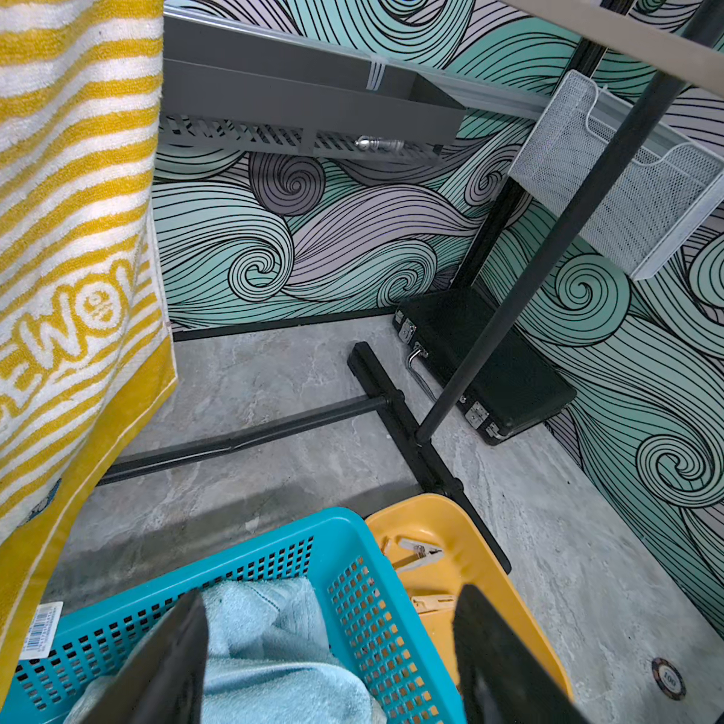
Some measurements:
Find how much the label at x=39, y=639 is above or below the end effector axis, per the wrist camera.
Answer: down 206 mm
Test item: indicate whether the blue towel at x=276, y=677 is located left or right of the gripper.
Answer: left
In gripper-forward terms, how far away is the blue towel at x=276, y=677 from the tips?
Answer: 125 mm
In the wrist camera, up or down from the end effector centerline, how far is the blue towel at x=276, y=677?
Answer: down 266 mm
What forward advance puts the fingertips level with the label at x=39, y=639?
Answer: 116 mm
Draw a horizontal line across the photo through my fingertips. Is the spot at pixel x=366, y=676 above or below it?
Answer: below
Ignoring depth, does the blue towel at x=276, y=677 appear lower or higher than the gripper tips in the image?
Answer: lower
